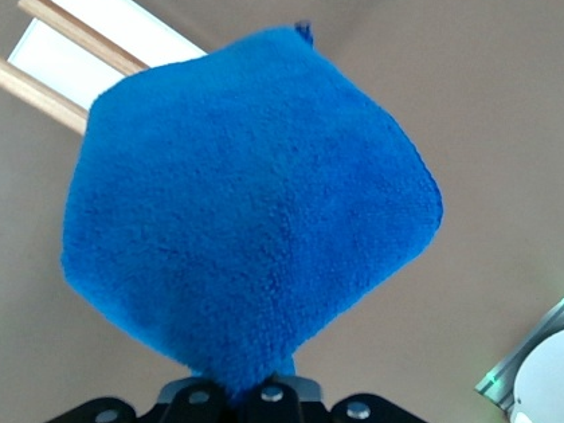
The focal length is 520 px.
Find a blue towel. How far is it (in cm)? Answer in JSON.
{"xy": [246, 192], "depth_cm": 14.5}
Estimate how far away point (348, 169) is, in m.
0.156
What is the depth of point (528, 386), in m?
0.624
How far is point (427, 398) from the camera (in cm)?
63.6
